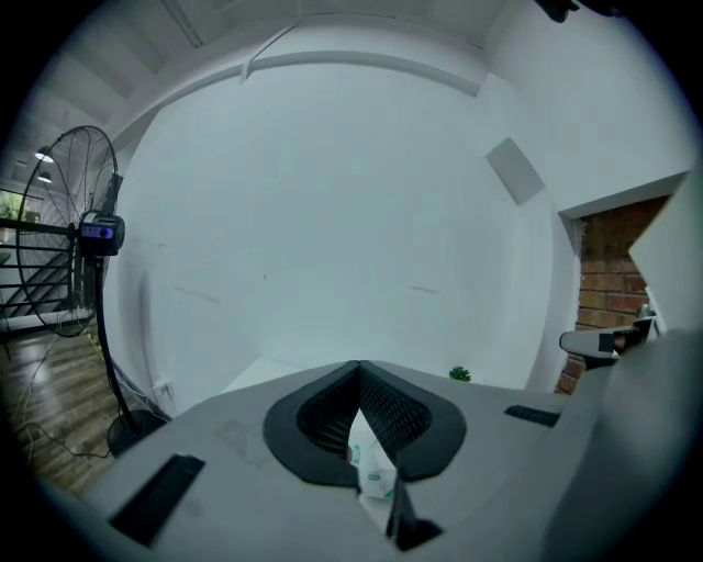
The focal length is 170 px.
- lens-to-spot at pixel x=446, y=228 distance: 0.457 m
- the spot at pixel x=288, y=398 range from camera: 0.064 m
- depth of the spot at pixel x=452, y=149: 0.454 m
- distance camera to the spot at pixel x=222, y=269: 0.448 m
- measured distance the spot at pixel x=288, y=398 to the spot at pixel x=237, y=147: 0.784 m
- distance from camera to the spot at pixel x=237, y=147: 0.442 m
